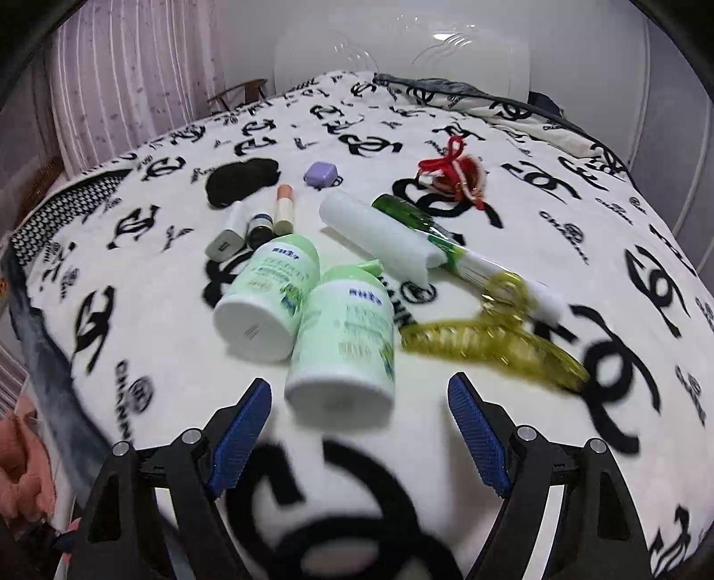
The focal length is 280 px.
Weighing the red tassel located at (451,174) against the white roll located at (379,232) for camera distance, the nearer is the white roll.
The 3D distance between the green stick located at (420,223) and the red tassel located at (451,174) comes to 8.9 cm.
In this photo, of pixel (347,485) and the lilac case located at (320,174), the more distant one is the lilac case located at (320,174).
From where the picture was taken, pixel (141,198) is about 32.2 cm away.
The z-distance from the camera to pixel (199,177) is 35.6 cm.
From the lilac case located at (320,174) to the white roll located at (379,232) it is 14.3 cm.
The camera is separated from the green stick located at (420,223) by 19.2 cm.
The scene depth at pixel (384,516) is 9.2 cm.
